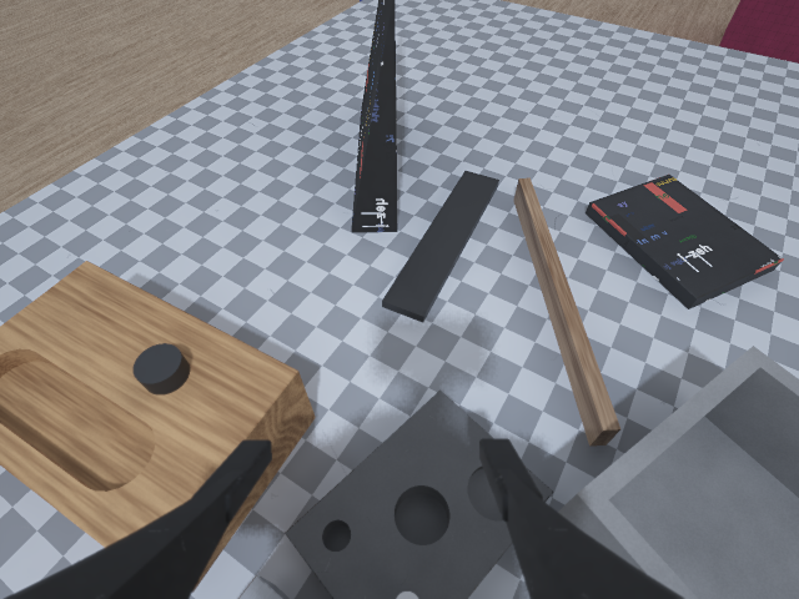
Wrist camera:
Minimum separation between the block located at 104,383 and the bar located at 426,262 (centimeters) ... 7.7 centimeters
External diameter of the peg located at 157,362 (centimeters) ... 1.9 centimeters
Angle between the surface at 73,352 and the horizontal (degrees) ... 0 degrees
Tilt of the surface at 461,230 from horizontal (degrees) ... 1 degree
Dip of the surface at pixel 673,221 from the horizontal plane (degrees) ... 0 degrees
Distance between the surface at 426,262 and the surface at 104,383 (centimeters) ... 18.2 centimeters
